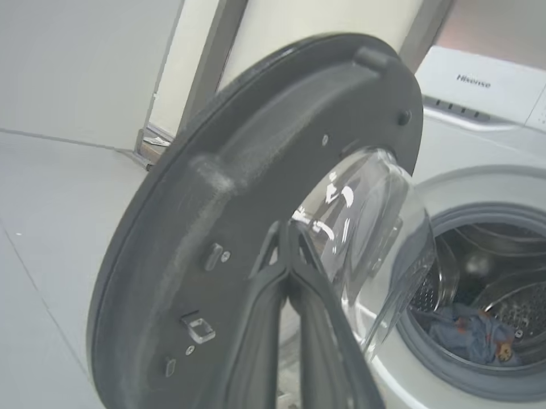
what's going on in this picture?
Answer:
a gripper is in front of the open round door of a white washing machine, with some bluish cloth inside the drum.
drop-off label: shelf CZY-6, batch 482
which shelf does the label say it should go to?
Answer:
CZY-6
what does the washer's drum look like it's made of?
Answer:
shiny metal, probably stainless steel
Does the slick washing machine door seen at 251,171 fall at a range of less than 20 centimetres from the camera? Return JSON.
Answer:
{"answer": true}
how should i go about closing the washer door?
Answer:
swing it gently on its hinge
